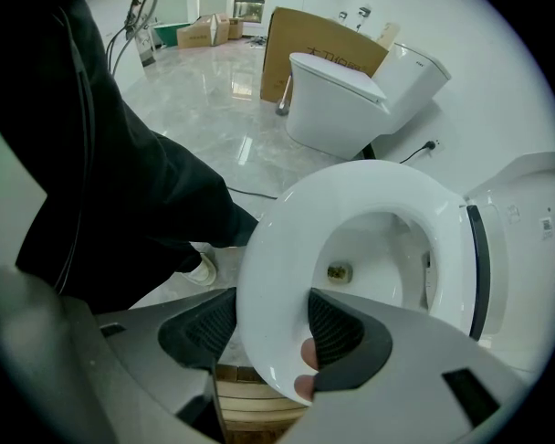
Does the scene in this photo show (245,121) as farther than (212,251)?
Yes

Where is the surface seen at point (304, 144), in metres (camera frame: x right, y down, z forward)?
(0.155, -0.439, 0.720)

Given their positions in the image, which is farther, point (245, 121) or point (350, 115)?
point (245, 121)

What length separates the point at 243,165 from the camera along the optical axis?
627mm

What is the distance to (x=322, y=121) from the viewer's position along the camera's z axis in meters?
0.55

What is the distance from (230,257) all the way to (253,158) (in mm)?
481

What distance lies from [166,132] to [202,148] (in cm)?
28.3

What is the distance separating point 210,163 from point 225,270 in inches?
19.55

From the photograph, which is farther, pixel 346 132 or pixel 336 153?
pixel 336 153

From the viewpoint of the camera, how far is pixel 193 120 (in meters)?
0.63

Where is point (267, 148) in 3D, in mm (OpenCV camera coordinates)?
(-49, -390, 679)

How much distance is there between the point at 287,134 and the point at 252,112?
0.27 m

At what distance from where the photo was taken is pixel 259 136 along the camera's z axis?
0.69m

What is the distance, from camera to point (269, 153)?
0.67 meters

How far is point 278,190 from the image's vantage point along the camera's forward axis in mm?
634

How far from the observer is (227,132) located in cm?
65.4

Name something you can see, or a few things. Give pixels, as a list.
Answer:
- glossy white toilet seat (347, 189)
- pale shoe (202, 269)
- glazed bowl (374, 259)
- dark trouser leg (120, 195)
- cardboard box (319, 39)
- drain (338, 271)

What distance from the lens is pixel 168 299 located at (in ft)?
1.49
